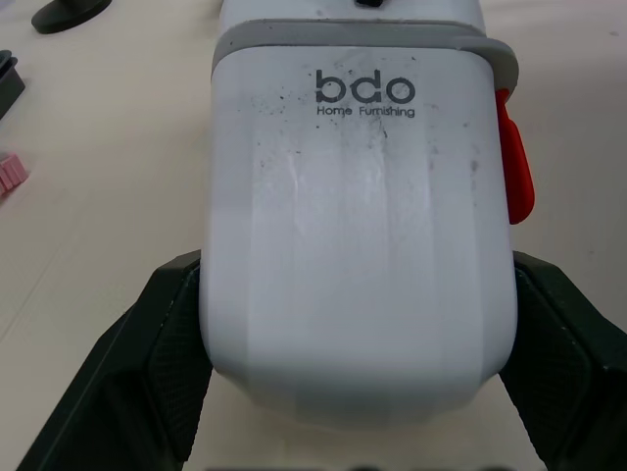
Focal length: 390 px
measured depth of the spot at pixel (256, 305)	6.5 cm
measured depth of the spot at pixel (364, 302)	6.4 cm
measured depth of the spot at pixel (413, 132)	7.2 cm
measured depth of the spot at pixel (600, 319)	6.3 cm
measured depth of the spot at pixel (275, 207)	6.9 cm
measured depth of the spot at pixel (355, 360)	6.2 cm
